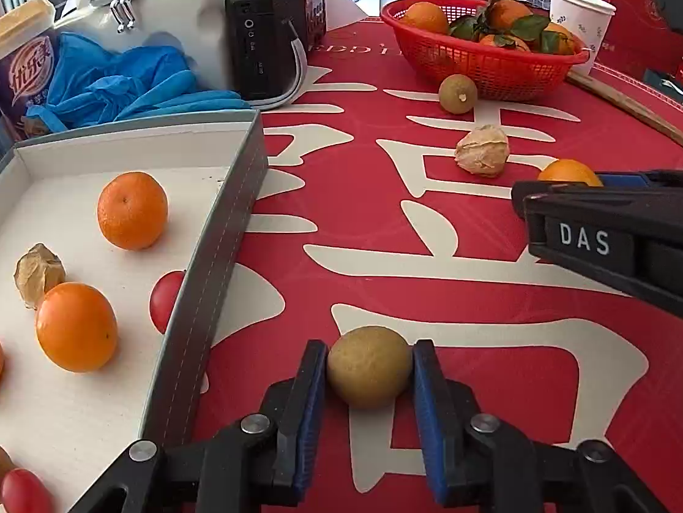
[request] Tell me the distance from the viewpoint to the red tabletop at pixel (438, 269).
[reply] 15.4 centimetres
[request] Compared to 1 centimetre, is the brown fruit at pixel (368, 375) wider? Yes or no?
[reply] Yes
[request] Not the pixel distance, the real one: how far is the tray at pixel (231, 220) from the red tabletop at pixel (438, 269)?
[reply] 8.7 centimetres
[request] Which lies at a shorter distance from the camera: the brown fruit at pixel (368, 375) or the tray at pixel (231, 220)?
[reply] The brown fruit
